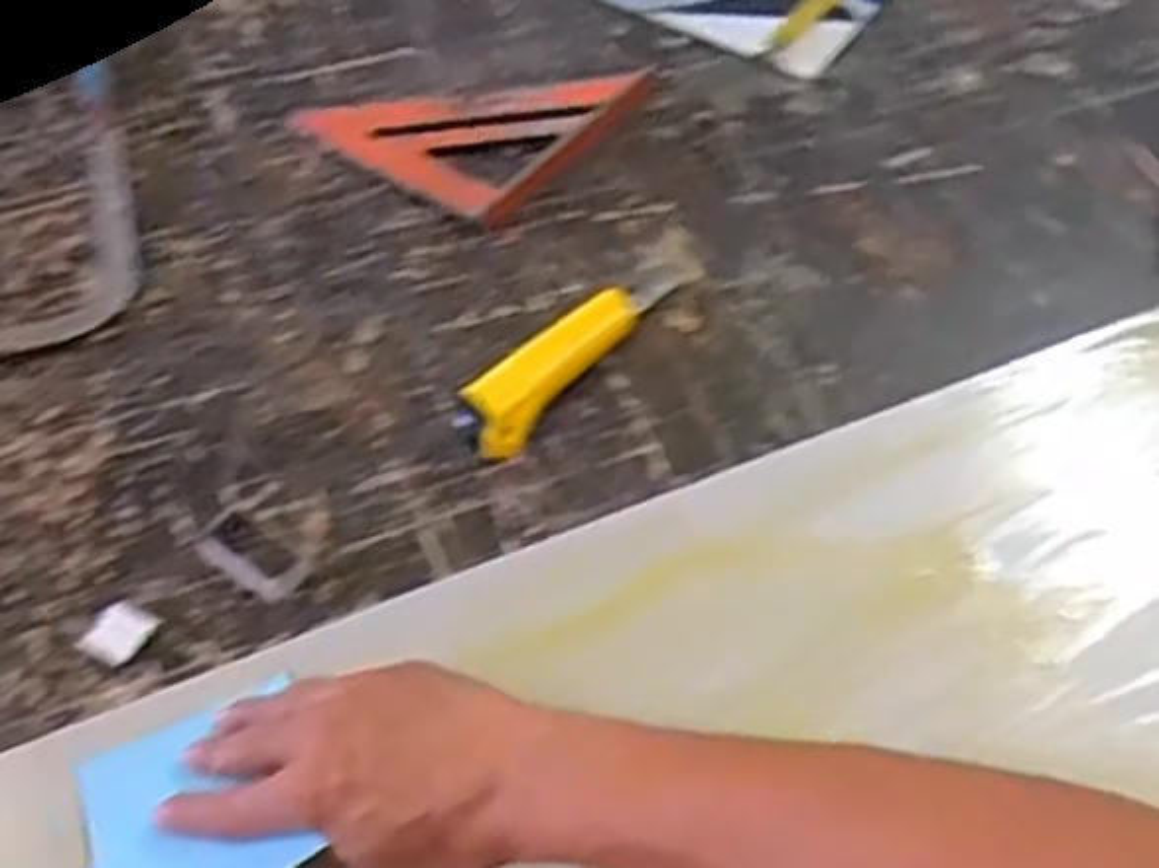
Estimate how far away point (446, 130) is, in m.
0.799
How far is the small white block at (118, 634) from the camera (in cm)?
58.2
